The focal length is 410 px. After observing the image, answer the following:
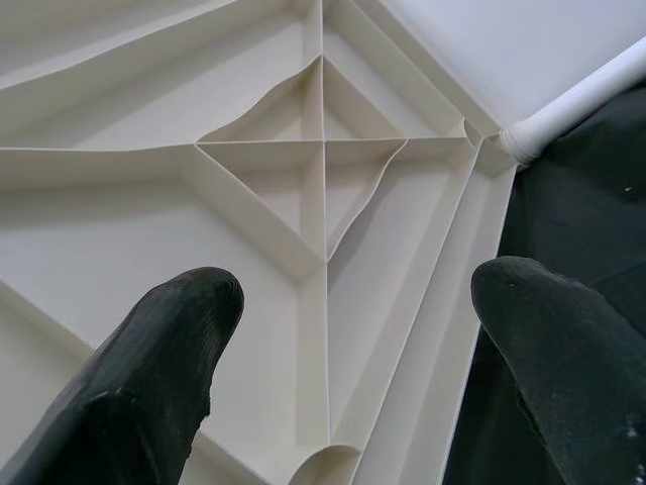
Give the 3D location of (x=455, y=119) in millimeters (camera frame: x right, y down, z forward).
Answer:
(130, -115, 409)

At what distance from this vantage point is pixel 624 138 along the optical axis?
13.39 inches

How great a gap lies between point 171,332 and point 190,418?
1.8cm

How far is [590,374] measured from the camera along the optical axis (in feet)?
0.208

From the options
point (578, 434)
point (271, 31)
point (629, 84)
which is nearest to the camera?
point (578, 434)

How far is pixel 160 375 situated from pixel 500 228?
1.073ft

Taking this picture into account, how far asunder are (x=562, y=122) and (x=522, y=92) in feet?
0.221

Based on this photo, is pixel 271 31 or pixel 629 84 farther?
pixel 629 84

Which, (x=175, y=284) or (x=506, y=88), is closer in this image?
(x=175, y=284)

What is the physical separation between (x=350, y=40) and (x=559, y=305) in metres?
0.378

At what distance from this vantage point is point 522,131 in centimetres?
49.9

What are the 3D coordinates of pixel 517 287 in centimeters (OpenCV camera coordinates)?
(3.9, 1.1, 8.4)

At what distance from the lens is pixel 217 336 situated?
8.5 cm

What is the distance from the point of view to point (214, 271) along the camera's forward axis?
0.092 metres

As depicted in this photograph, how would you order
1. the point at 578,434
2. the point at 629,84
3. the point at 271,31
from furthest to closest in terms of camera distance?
the point at 629,84 > the point at 271,31 > the point at 578,434

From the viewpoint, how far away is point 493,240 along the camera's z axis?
328 mm

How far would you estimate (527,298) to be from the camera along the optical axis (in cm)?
8.0

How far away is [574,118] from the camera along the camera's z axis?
47.2 centimetres

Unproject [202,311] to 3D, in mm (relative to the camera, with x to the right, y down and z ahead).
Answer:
(-24, 15, 78)

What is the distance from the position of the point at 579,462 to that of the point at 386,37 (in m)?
0.388

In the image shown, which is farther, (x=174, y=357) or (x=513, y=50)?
(x=513, y=50)

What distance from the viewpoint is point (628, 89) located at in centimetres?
43.3

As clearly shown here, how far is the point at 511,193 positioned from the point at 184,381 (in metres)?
0.410
